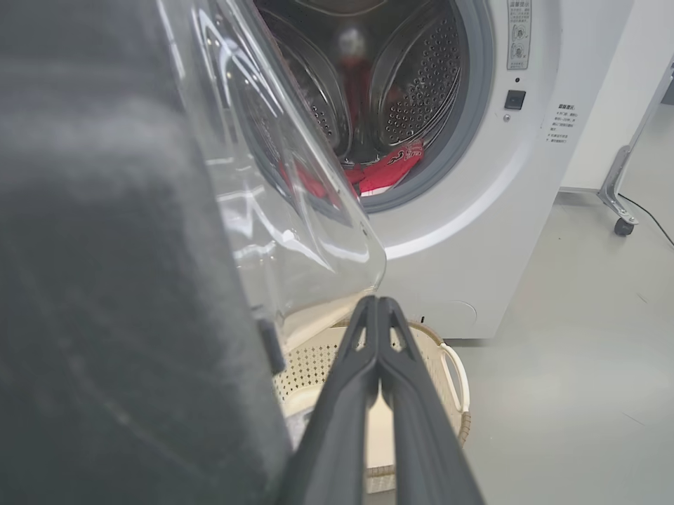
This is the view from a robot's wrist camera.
> What's the distance from my viewpoint to the spot at pixel (491, 354) in cm?
60.8 cm
> Does the camera see the spot at pixel (625, 387) from a shorter distance than the spot at pixel (470, 118)? Return a boolean.
false
> How far does the spot at pixel (446, 359) lie from the point of view of this shot in cm?
45.9 cm
> what is distance of the spot at pixel (639, 119) to the camera
[cm]
89.7 cm
> Estimate the distance between the camera and the spot at pixel (605, 441). [cm]
49.0 cm
> Tell me how far into the scene the spot at pixel (604, 206) sits, measured from the camera. [cm]
111.5 cm
